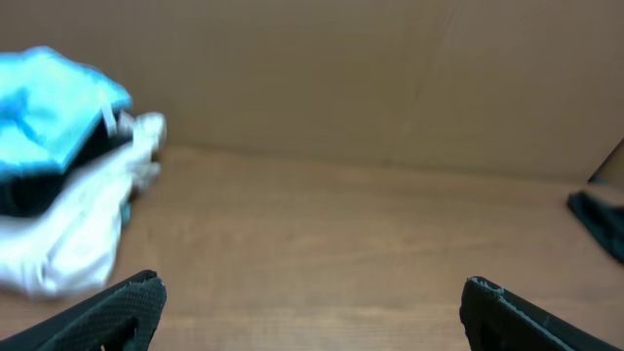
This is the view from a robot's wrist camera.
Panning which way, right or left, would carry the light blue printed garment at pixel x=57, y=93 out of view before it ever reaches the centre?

Right.

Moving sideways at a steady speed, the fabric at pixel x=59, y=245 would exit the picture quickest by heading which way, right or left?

Left.

